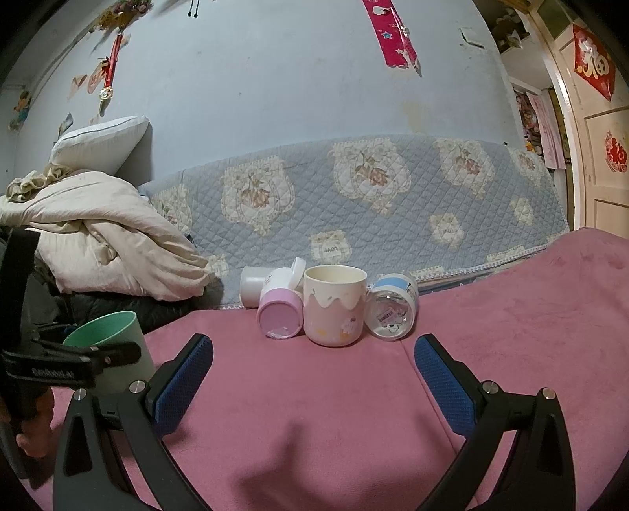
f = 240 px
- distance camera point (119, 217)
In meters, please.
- About 0.339 meters.
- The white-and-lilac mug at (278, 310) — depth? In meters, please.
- About 0.318 meters.
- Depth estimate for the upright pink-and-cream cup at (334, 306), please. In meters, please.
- About 0.285 meters.
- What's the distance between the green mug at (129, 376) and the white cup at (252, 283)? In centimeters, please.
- About 28.6 centimeters.
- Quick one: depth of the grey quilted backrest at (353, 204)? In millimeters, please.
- About 553 millimeters.
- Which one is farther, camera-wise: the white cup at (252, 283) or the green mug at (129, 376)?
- The white cup.
